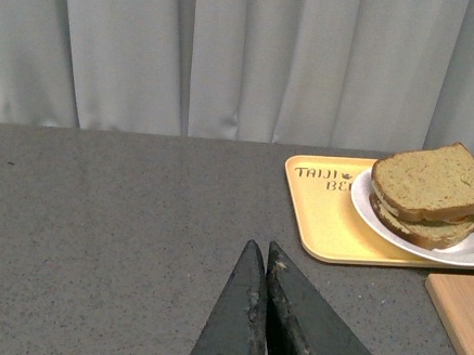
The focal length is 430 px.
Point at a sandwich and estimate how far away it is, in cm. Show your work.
Pixel: (437, 196)
Edges: (413, 152), (464, 238)
Apparent span = √((464 - 413)² + (238 - 152)²) = 100 px
Actual span ≈ 12.4 cm
Depth = focal length × actual span / apparent span = 430 × 12.4 / 100 = 53.3 cm
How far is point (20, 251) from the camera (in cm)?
48.7
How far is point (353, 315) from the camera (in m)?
0.439
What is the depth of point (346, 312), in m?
0.441
